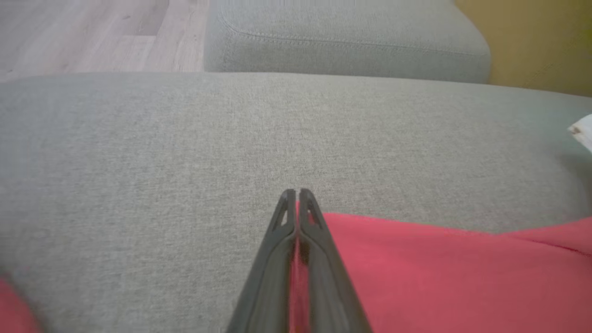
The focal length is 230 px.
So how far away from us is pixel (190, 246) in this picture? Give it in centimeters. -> Approximately 12.1 cm.
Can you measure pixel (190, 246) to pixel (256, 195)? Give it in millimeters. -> It comes to 46 mm.
